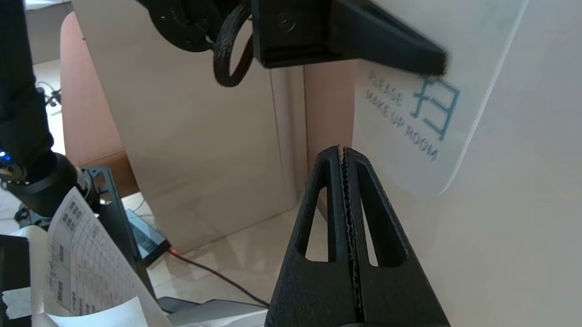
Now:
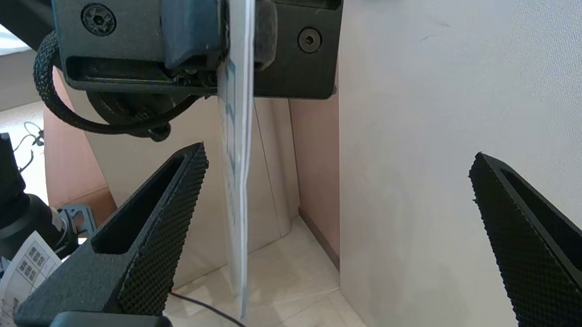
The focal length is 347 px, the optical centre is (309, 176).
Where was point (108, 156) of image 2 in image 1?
[126, 120]
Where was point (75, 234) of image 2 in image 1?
[97, 193]
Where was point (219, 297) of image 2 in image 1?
[225, 264]
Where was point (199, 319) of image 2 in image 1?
[204, 283]
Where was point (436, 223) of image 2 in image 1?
[444, 205]
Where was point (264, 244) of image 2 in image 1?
[270, 217]
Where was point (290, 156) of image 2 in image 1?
[301, 131]
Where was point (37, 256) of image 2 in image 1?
[76, 210]
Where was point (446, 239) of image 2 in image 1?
[452, 220]
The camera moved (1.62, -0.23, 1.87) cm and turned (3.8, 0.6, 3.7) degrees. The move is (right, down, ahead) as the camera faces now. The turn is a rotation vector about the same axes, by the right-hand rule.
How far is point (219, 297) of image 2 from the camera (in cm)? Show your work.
Match in image 1: (225, 264)
Lens distortion: small
With the camera's turn undone = (225, 264) rotated by (-3.8, -0.6, -3.7) degrees = (226, 295)
Shift in x = 226 - 219 = 7 px, too small to triangulate
Depth: about 98.7 cm
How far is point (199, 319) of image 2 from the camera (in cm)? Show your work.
Match in image 1: (204, 283)
Lens distortion: small
With the camera's turn undone = (204, 283) rotated by (-3.8, -0.6, -3.7) degrees = (206, 316)
Shift in x = 206 - 199 = 7 px, too small to triangulate
Depth: about 95.0 cm
